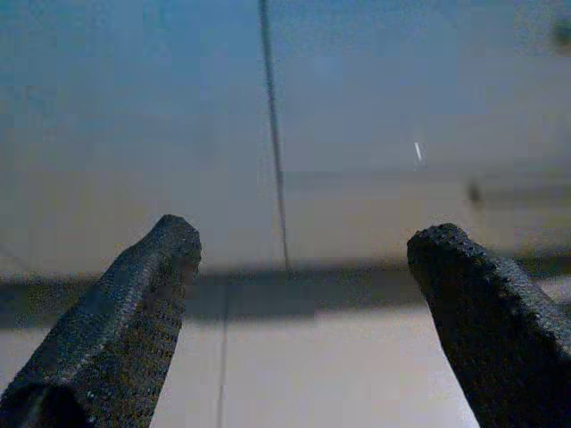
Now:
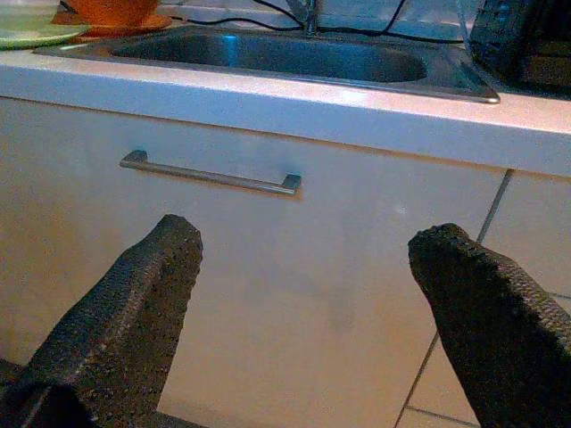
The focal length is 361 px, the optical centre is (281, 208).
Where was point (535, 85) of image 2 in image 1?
out of view
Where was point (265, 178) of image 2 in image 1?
out of view
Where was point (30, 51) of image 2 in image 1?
out of view
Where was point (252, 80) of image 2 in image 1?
out of view
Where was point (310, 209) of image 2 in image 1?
out of view
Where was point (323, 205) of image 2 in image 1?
out of view
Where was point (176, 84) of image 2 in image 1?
out of view
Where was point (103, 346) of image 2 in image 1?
on the gripper
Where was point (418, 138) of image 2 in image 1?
out of view
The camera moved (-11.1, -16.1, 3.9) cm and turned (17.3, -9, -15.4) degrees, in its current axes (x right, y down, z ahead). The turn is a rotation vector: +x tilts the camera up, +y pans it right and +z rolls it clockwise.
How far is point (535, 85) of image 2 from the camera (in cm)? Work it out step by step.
In image 1: out of view, so can't triangulate
Depth by eye ≈ 38.3 cm
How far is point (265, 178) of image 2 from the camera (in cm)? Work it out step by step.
In image 1: out of view, so can't triangulate
Depth by eye ≈ 37.5 cm
